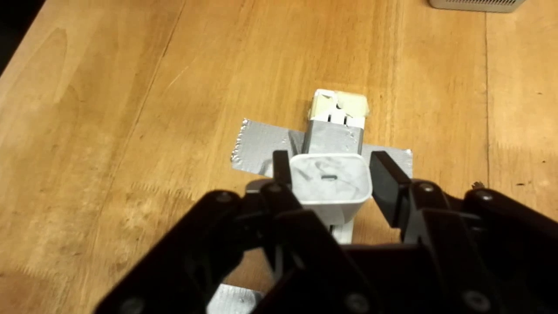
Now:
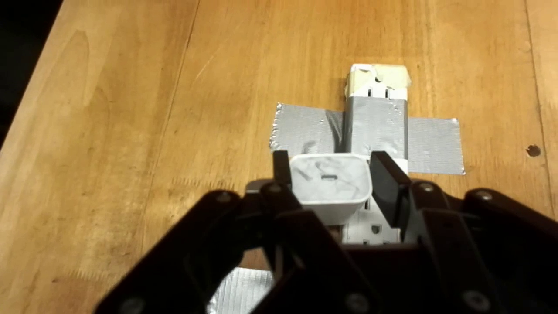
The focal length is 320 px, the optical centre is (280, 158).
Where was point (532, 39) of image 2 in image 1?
[488, 81]
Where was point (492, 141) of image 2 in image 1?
[441, 174]
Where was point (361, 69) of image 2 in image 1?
[324, 94]
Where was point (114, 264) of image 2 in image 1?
[62, 264]
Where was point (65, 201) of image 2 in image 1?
[22, 195]
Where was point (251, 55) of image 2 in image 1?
[225, 69]
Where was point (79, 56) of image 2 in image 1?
[56, 53]
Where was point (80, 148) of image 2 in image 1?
[44, 144]
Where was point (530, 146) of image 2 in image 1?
[475, 183]
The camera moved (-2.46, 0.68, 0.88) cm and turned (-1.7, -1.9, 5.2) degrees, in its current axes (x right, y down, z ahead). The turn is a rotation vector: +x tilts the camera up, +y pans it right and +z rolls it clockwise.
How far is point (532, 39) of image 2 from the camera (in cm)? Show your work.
In image 1: (488, 81)
Lens distortion: small
With the camera's turn undone = (488, 81) rotated by (1.7, 1.9, -5.2) degrees = (497, 49)
Disparity in x = 497 - 532 = -35 px
Pixels from centre = 497 - 280 = 217 px
Depth = (focal length · move right - pixels from centre · move ahead) / disparity = (320 · (-2.46) - 217 · 0.88) / (-35) = (-787.2 - 190.96) / (-35) = -978.16 / (-35) = 27.9 cm
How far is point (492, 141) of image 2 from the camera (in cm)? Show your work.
In image 1: (441, 174)
Lens distortion: small
With the camera's turn undone = (441, 174) rotated by (1.7, 1.9, -5.2) degrees = (455, 149)
Disparity in x = 455 - 492 = -37 px
Pixels from centre = 455 - 280 = 175 px
Depth = (focal length · move right - pixels from centre · move ahead) / disparity = (320 · (-2.46) - 175 · 0.88) / (-37) = (-787.2 - 154) / (-37) = -941.2 / (-37) = 25.4 cm
